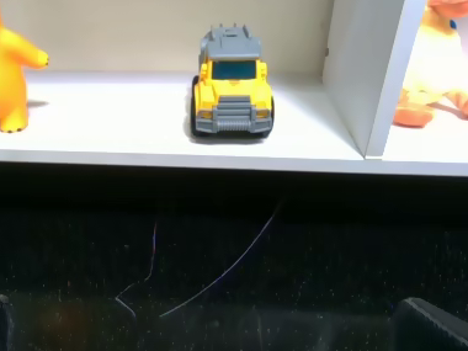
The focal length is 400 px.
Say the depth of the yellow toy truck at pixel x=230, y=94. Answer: 0.283 m.
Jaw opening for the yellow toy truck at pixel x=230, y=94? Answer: 0.054 m.
